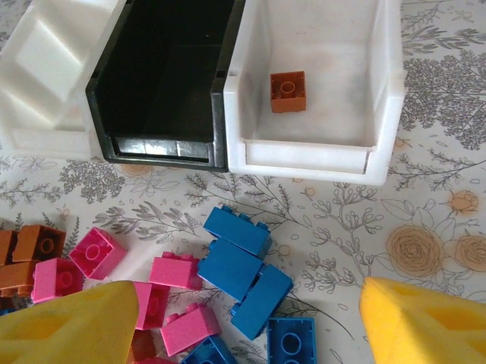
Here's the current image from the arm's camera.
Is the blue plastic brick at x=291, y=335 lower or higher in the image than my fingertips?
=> Lower
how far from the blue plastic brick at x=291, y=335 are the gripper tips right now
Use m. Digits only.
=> 0.129
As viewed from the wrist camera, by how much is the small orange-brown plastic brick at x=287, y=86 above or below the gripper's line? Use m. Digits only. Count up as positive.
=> 0.035
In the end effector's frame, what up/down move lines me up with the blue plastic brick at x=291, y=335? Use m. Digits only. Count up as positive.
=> -0.106
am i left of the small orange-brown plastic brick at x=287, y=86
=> Yes
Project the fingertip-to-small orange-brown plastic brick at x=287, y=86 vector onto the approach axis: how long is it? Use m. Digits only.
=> 0.219
